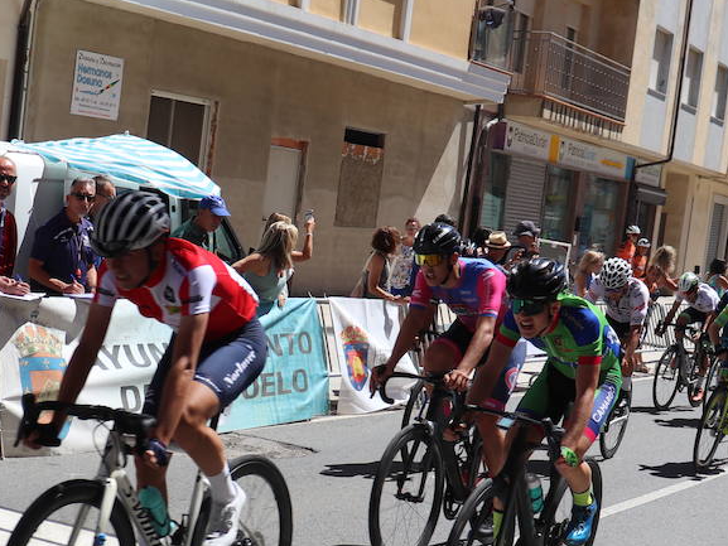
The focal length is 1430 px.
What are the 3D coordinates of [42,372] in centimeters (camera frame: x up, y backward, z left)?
(-73, -1043, 238)

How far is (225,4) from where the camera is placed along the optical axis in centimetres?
1954

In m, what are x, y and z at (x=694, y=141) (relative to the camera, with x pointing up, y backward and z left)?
(3.67, -42.27, -9.30)

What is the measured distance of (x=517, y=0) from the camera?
31406 millimetres

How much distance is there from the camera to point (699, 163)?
141 feet

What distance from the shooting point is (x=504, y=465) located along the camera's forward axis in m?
6.68

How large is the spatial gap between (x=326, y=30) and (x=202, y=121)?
2.39 m

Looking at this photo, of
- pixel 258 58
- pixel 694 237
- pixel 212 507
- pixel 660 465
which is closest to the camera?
pixel 212 507

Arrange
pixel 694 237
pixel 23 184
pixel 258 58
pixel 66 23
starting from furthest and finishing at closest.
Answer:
pixel 694 237
pixel 258 58
pixel 66 23
pixel 23 184

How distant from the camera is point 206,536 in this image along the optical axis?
5869 mm

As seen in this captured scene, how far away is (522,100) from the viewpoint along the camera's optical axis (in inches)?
1215

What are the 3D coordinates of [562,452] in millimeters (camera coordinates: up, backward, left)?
(-862, -6963, -943)

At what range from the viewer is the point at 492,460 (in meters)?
7.30

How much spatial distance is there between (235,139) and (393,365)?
44.8ft

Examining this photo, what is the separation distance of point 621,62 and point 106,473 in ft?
106

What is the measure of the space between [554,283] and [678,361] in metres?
11.5

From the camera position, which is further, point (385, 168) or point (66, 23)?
point (385, 168)

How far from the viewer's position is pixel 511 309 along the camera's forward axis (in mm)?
7563

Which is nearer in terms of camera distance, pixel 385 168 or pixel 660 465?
pixel 660 465

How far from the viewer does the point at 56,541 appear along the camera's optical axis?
510 cm

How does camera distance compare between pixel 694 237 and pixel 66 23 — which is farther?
pixel 694 237

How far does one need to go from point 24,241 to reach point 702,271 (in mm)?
38948

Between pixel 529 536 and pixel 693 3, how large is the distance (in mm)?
35409
